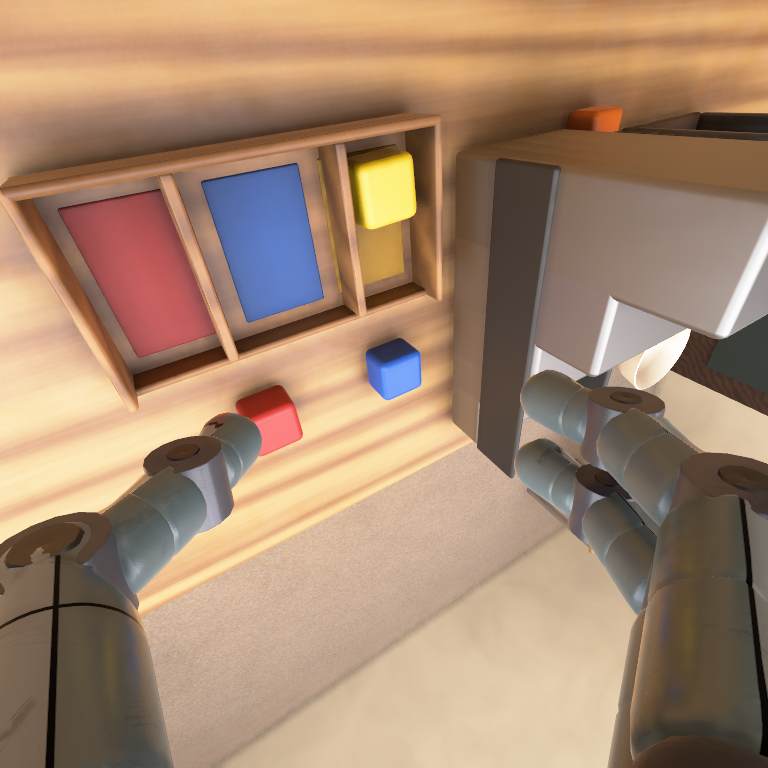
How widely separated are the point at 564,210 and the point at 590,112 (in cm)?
15.7

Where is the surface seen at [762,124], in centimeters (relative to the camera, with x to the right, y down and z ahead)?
(35.9, -24.6, 39.0)

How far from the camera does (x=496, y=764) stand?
213.9 cm

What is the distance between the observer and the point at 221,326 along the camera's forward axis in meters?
0.265

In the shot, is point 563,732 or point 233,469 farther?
point 563,732

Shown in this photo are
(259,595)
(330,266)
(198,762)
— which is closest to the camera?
(330,266)

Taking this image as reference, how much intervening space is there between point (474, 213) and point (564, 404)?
0.264 m

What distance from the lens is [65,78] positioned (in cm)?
20.0

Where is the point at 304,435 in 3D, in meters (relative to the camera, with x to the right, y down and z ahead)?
(-0.076, 0.049, 0.391)

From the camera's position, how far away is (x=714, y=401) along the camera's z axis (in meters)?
2.443

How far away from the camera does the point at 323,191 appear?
0.283 m

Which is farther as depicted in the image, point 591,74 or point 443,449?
point 443,449

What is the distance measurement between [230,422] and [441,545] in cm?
239.0

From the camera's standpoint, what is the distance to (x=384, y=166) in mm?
261

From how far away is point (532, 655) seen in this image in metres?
2.511

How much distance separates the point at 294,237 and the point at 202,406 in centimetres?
14.8

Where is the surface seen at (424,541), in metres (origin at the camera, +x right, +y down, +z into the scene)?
(0.215, 0.835, 2.184)

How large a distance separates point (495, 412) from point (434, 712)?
2670mm

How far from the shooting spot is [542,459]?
12.0 centimetres

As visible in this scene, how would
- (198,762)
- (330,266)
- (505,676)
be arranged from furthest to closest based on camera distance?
(505,676), (198,762), (330,266)

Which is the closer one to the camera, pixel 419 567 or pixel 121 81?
pixel 121 81

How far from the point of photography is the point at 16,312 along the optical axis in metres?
0.236

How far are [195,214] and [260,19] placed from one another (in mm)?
111
